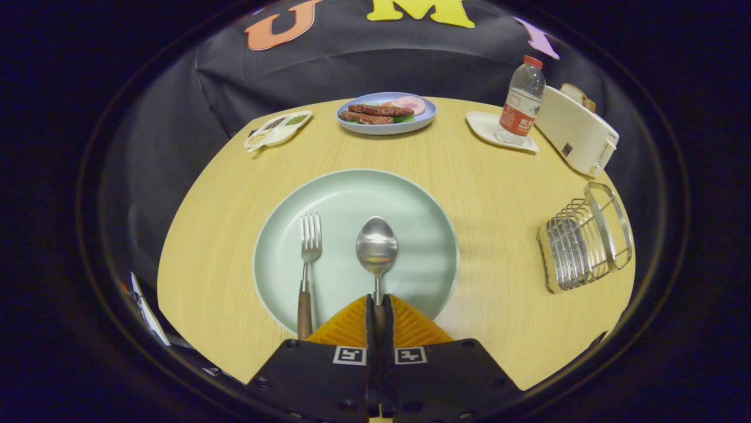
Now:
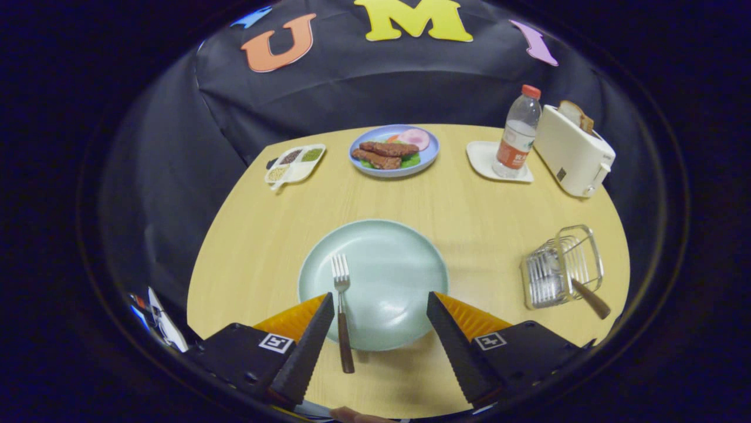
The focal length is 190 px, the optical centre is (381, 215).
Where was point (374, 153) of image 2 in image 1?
[364, 113]
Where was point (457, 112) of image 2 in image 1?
[455, 89]
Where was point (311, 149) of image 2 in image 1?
[296, 116]
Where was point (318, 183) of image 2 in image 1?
[300, 143]
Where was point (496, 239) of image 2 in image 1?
[506, 203]
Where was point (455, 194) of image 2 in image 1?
[454, 154]
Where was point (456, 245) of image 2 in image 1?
[460, 206]
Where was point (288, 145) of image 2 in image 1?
[274, 115]
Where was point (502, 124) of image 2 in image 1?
[503, 101]
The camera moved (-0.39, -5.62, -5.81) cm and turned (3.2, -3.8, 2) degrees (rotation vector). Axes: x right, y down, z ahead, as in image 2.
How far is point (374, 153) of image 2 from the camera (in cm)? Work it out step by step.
Match in image 1: (364, 113)
Lens distortion: too large to triangulate
Depth by eye ~ 39.3 cm
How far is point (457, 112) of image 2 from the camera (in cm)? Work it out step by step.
Match in image 1: (455, 89)
Lens distortion: too large to triangulate
Depth by eye ~ 52.3 cm
